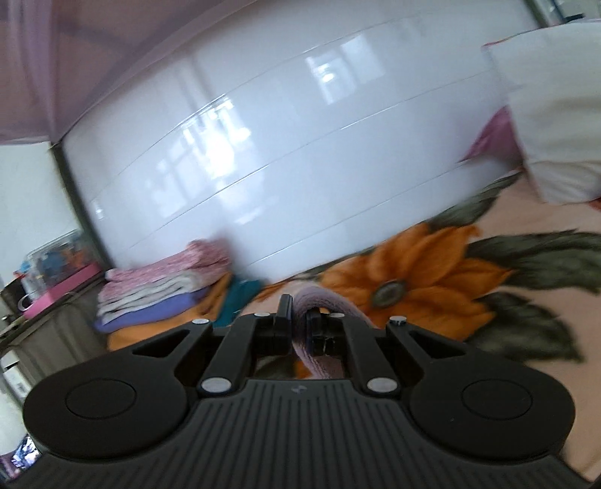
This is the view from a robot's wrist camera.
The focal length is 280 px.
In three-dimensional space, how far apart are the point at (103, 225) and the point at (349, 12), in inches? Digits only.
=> 44.9
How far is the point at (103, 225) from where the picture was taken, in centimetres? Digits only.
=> 90.2
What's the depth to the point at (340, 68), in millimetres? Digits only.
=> 694
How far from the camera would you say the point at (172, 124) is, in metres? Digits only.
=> 0.772
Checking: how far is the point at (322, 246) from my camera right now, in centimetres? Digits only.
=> 86.8
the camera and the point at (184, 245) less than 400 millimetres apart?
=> nope
